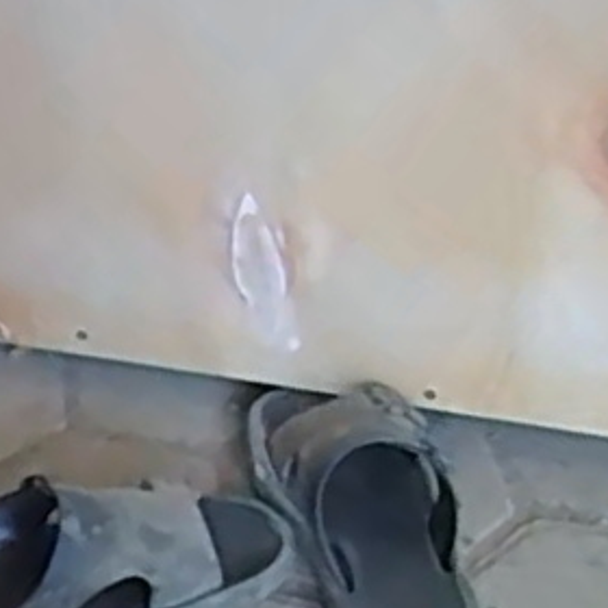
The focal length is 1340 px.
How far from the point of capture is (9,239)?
96.8 cm

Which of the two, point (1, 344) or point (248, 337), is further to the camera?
point (1, 344)

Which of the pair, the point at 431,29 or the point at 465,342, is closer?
the point at 431,29

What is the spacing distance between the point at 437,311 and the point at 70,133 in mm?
273

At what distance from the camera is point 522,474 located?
91.3cm

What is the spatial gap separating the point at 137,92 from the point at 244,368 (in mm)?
217

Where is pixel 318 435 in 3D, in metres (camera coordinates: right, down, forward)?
(0.010, 0.085, 0.878)

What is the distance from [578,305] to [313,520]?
21.4 cm

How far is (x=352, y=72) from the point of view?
78.5 centimetres

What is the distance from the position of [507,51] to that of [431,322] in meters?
0.214

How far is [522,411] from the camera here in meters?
0.899

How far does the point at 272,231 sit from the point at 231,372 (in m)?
0.138

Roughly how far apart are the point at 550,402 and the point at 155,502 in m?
0.267

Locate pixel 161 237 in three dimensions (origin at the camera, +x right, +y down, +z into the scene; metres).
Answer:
(-0.098, -0.046, 0.923)

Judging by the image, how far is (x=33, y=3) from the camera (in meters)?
0.854

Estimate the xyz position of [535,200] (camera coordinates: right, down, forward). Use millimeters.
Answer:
(140, -62, 800)

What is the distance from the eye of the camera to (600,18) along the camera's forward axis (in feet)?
2.274

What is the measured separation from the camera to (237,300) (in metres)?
0.926

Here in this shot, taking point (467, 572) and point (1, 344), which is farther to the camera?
point (1, 344)

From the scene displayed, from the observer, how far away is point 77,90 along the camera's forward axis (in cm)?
87.8

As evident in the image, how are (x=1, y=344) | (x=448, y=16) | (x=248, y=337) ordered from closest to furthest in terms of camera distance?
(x=448, y=16)
(x=248, y=337)
(x=1, y=344)

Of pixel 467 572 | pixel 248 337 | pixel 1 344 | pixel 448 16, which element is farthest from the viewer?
pixel 1 344

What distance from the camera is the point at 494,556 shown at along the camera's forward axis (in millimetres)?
859
